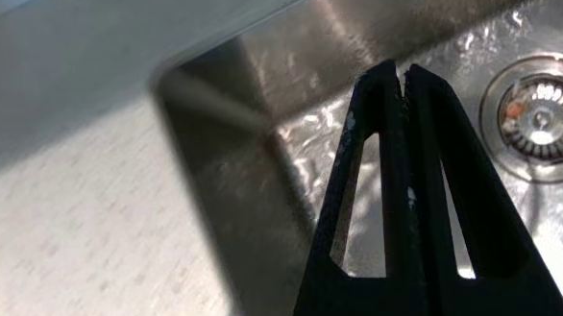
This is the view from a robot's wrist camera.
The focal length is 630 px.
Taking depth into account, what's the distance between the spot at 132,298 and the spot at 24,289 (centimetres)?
8.0
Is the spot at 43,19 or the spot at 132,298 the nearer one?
spot at 132,298
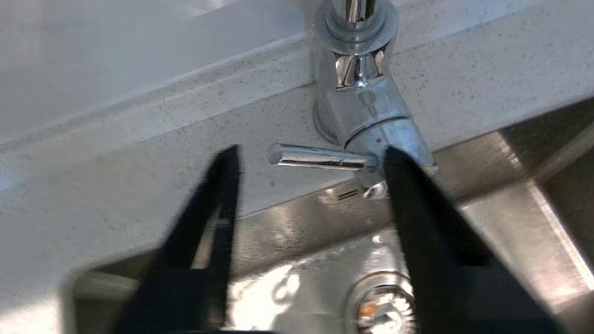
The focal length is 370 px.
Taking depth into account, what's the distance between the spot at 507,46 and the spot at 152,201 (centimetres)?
34.2
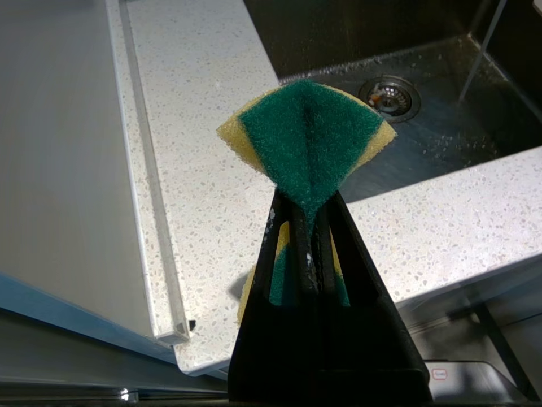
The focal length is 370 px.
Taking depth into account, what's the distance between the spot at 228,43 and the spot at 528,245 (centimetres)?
38.5
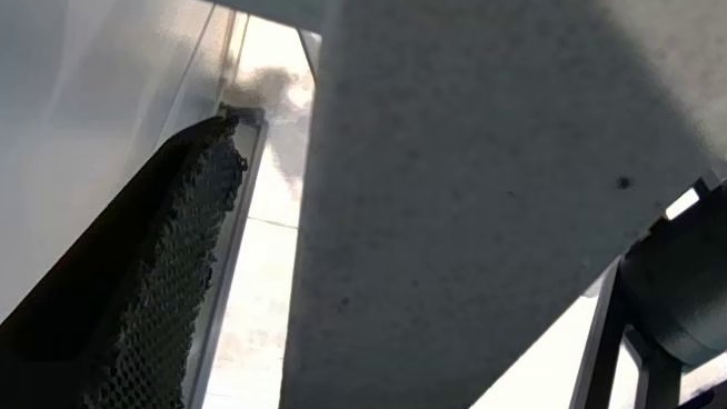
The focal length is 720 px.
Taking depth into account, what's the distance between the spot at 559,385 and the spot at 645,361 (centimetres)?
113.8
